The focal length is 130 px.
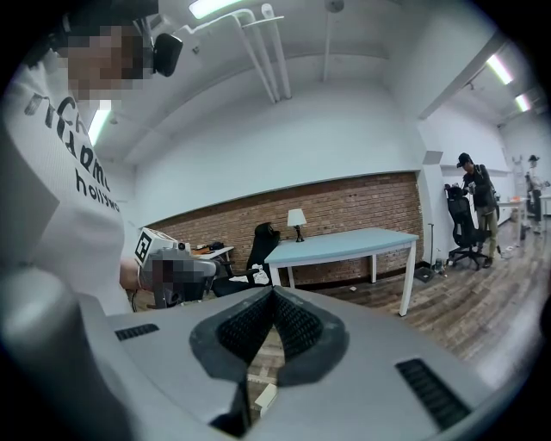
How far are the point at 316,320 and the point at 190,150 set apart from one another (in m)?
2.669

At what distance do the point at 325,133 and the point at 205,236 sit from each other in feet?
7.695

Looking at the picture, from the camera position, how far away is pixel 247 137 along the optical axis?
1.641 metres

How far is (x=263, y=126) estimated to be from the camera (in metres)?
1.586

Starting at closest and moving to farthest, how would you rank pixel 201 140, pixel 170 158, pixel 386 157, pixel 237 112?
pixel 386 157
pixel 237 112
pixel 201 140
pixel 170 158

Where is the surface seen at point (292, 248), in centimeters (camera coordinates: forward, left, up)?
(119.3, -16.7, -24.8)

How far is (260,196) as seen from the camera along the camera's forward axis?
1.775m

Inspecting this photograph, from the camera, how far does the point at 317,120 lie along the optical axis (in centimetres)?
143.2

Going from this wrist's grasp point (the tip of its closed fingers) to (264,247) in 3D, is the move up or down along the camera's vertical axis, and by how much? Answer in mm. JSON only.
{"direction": "down", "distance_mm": 241}

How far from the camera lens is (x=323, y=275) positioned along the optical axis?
1619 mm

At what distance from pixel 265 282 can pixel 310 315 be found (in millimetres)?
1291

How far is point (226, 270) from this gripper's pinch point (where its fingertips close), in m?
1.595

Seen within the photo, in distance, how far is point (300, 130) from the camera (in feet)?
4.880

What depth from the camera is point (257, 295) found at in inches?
3.66

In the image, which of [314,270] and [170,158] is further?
[170,158]

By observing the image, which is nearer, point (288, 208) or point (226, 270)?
point (226, 270)

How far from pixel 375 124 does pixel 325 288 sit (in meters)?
2.396

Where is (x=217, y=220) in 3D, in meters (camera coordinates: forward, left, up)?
(1.938, 0.894, 0.032)

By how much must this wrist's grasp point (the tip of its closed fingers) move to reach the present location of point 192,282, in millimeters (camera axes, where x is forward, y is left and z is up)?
(106, 151, -64)

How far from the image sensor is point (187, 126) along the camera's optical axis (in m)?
1.854

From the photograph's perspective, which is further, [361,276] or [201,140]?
[201,140]

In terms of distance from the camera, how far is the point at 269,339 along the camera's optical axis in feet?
3.027

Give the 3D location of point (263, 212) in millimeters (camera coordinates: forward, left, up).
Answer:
(1773, 145, 134)

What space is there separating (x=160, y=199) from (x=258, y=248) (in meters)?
2.278

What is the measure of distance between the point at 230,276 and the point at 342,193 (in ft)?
5.656

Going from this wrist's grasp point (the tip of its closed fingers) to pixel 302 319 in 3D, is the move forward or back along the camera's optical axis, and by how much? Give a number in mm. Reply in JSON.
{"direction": "back", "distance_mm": 37}

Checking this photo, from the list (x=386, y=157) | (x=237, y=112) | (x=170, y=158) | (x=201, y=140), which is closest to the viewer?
(x=386, y=157)
